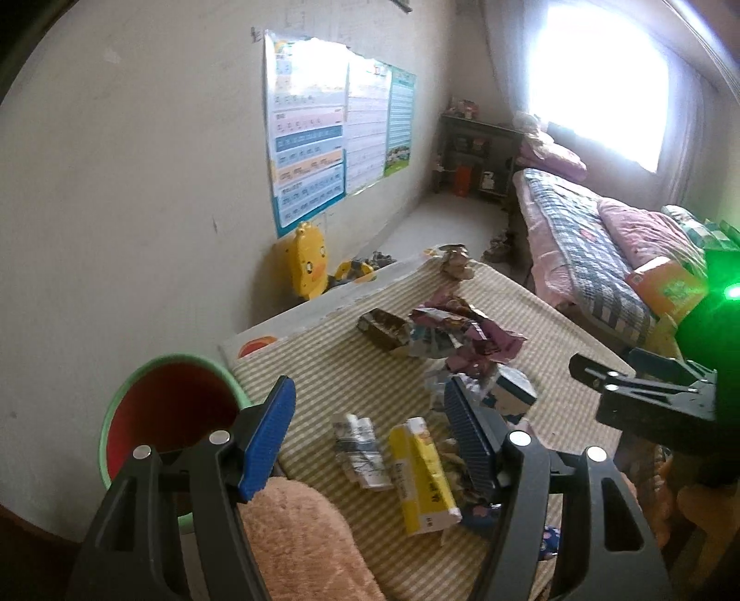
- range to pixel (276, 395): 10 centimetres.
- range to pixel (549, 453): 6 centimetres.
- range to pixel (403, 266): 56 centimetres.
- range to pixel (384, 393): 35 centimetres.
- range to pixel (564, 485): 5 centimetres.
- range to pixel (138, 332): 41 centimetres.
